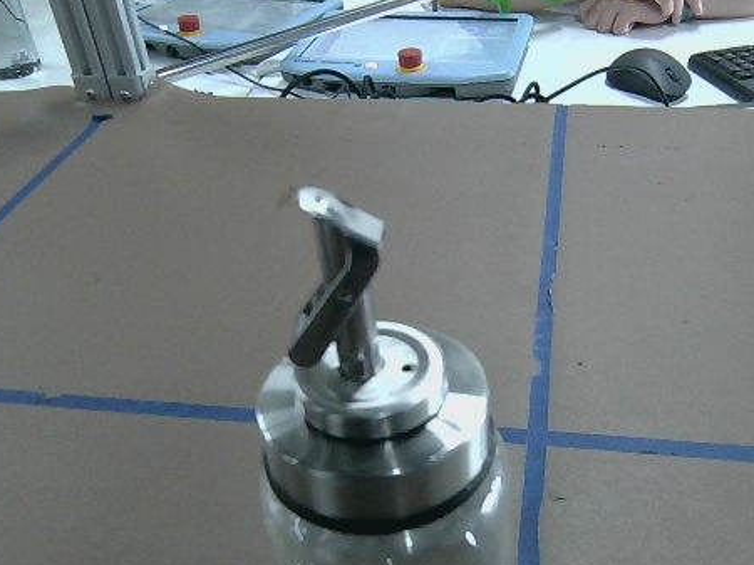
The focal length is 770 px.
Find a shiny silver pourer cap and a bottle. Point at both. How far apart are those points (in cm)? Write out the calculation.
Shiny silver pourer cap: pixel (374, 423), depth ~ 15.4 cm
Bottle: pixel (389, 502), depth ~ 15.6 cm
Difference across the image ~ 1.6 cm
Depth difference = 15.6 - 15.4 = 0.2 cm
Distance = sqrt(difference across the image**2 + depth difference**2) = sqrt(1.6**2 + 0.2**2) = 1.6 cm
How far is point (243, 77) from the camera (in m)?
1.010
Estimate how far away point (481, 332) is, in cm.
44.7
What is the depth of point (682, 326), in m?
0.445
